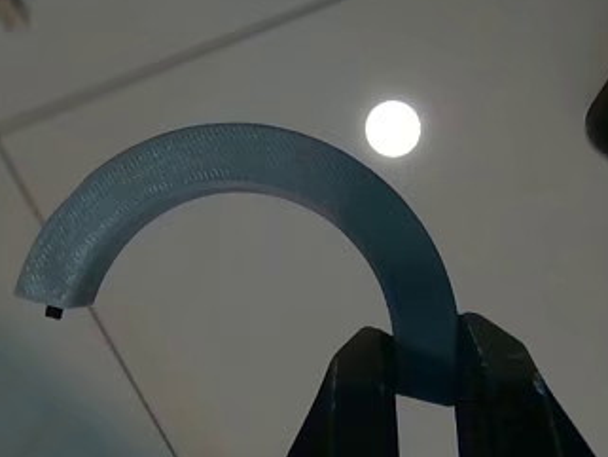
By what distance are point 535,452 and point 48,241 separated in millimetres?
66

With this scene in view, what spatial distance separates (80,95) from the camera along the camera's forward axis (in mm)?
686

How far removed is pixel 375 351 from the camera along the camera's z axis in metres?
0.093

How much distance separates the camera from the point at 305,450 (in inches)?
3.22

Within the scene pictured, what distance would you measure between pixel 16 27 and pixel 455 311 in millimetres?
660

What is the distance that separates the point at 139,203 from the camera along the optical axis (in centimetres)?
10.2

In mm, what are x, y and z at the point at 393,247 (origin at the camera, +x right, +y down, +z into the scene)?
(12, 3, 101)

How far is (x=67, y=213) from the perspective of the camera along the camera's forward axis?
10.3 cm

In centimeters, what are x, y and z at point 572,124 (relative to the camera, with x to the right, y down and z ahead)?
(21.5, -8.3, 60.4)

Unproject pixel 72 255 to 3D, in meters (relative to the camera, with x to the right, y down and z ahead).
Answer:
(-0.030, 0.004, 0.103)

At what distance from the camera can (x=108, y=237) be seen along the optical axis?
10.3 cm

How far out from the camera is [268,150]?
0.103 m

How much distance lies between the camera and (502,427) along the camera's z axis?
8.0 cm

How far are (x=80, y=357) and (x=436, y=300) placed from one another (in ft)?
2.572

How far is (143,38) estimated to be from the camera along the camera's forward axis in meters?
0.654
